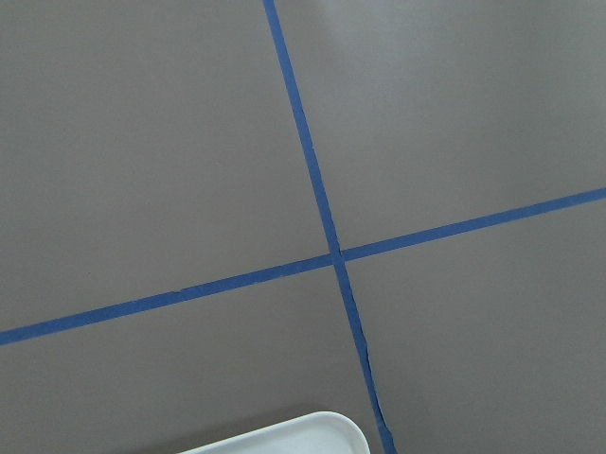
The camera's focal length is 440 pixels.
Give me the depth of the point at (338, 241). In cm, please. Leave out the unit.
37.7
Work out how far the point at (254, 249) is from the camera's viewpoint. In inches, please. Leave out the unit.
14.4
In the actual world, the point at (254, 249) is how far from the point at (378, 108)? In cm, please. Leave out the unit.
17.5
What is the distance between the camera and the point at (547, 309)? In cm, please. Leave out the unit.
38.8
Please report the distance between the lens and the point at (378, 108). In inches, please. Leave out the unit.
16.1
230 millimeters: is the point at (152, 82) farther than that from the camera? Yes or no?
yes
